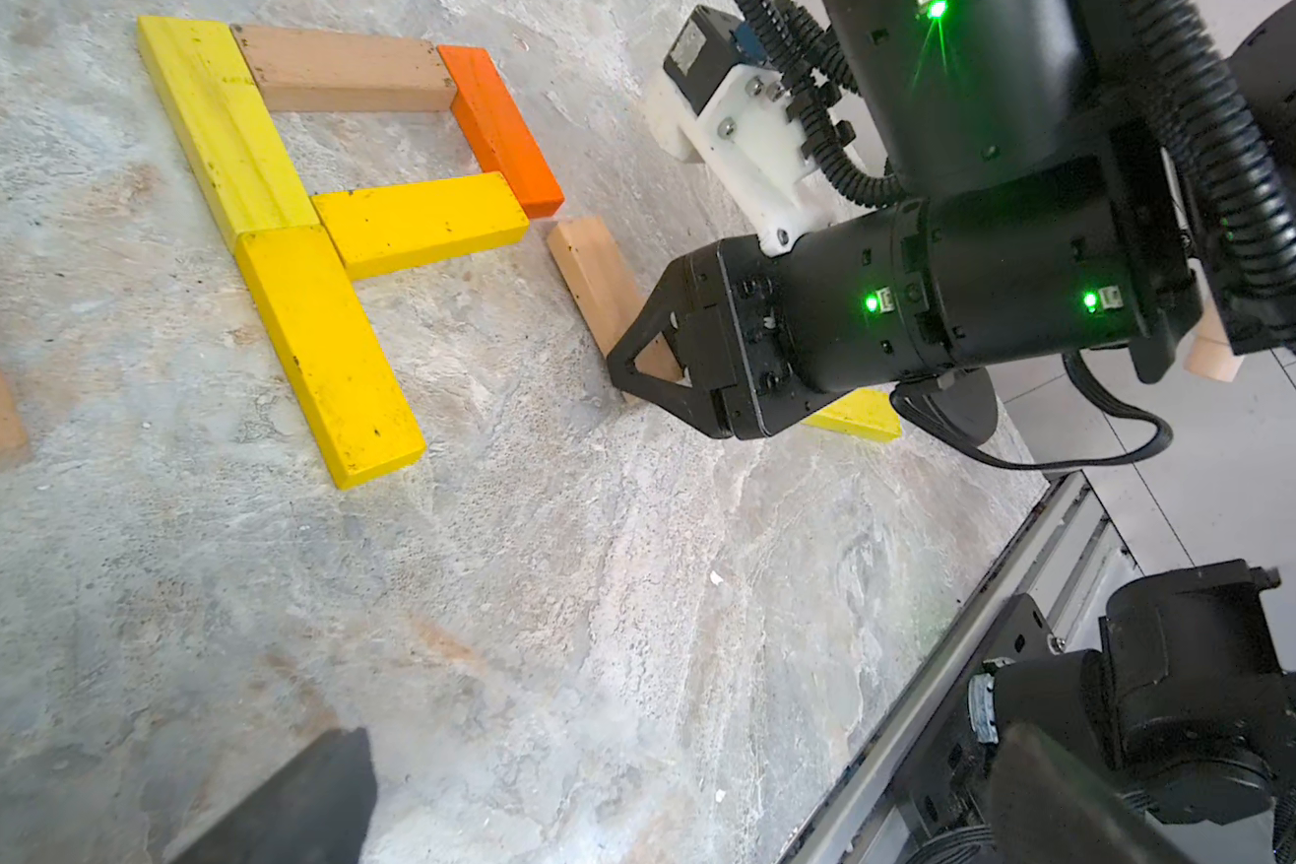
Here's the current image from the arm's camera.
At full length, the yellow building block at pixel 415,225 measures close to 3 inches.
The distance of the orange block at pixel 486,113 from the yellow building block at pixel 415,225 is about 3 inches.
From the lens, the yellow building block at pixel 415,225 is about 11 inches away.
